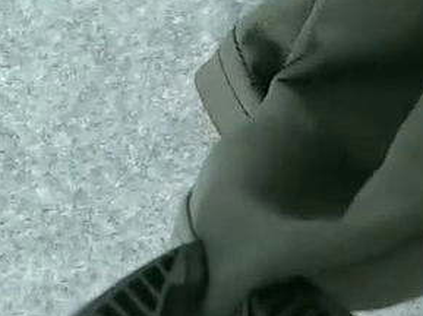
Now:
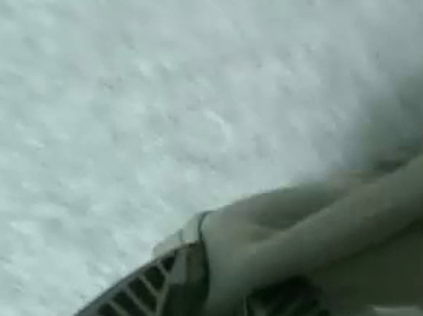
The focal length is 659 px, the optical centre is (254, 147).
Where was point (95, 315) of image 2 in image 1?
on the gripper
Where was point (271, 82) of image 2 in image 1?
out of view
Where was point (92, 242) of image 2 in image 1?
out of view
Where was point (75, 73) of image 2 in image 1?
out of view
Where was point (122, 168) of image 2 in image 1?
out of view
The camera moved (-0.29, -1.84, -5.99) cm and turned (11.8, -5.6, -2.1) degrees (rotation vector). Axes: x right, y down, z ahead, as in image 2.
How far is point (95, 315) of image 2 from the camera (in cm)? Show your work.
Match in image 1: it moves with the camera, so can't triangulate
Depth ≈ 10.6 cm
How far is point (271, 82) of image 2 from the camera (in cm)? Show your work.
Match in image 1: out of view, so can't triangulate
Depth ≈ 29.4 cm
